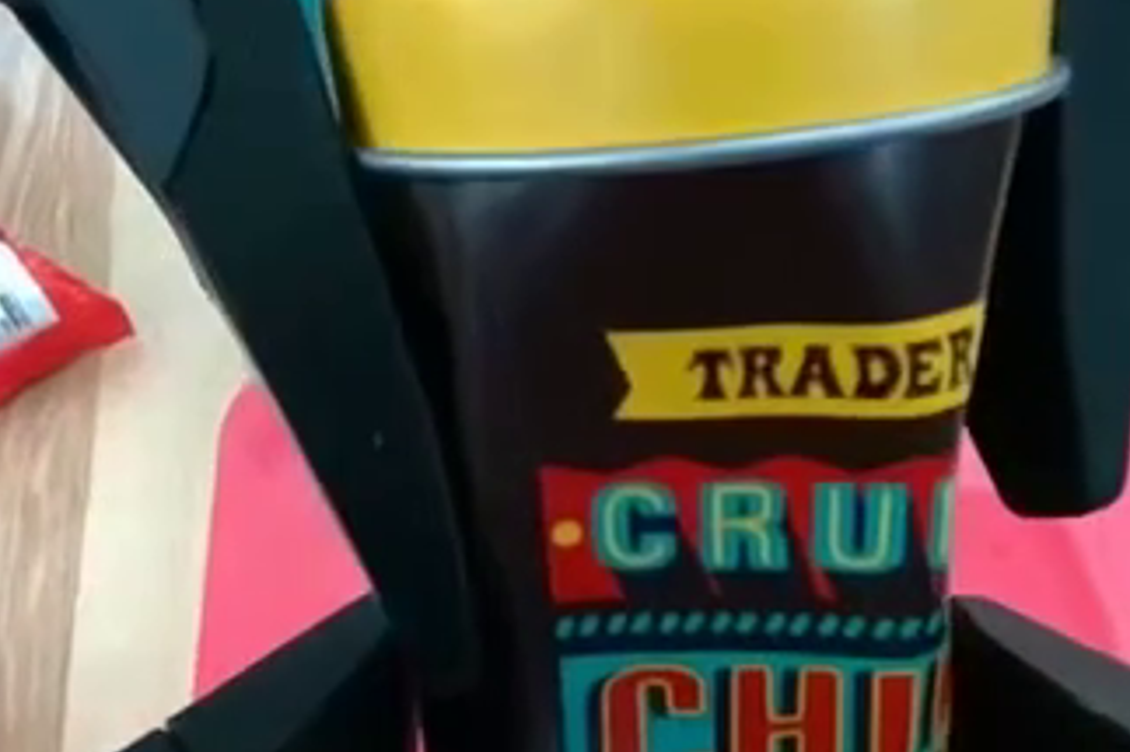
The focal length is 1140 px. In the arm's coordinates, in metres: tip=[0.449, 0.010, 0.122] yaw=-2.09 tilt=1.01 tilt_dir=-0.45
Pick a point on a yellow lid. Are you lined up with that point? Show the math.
Yellow lid: pixel (697, 29)
Where the gripper would land, going straight down: (687, 642)
Offset right in the picture ≈ 0.001 m
Offset up in the picture ≈ 0.002 m
Picture right, in the arm's axes = (cos(yaw), sin(yaw)) = (cos(-2.09), sin(-2.09)) = (-0.496, -0.868)
Picture up, in the arm's axes = (-sin(yaw), cos(yaw)) = (0.868, -0.496)
Move = offset right × picture right + offset up × picture up = 0.001 × (-0.496, -0.868) + 0.002 × (0.868, -0.496) = (0.001, -0.002) m
Target = tip + move = (0.449, 0.010) + (0.001, -0.002) = (0.450, 0.008) m
Distance to move = √(0.001² + (-0.002)²) = 0.002 m
Lined up (within 0.02 m)? 0.002 < 0.02, so yes
